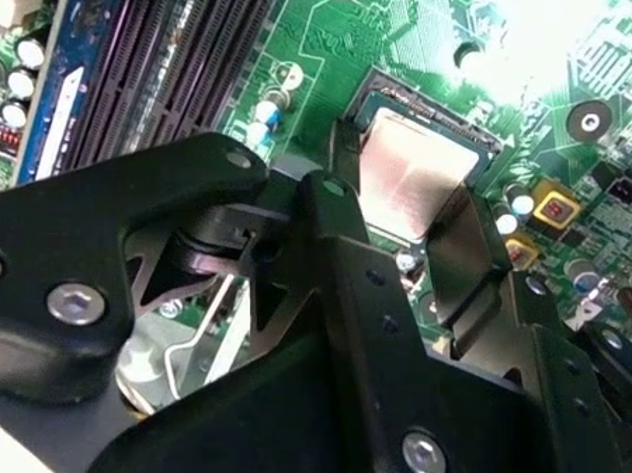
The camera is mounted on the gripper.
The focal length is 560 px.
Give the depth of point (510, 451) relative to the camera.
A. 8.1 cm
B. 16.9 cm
A.
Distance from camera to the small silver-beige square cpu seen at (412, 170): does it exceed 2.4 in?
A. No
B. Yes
B.
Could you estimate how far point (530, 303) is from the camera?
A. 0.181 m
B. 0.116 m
B.
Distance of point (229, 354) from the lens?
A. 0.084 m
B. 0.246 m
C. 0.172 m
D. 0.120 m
C.
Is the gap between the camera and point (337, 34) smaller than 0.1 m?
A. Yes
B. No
B.
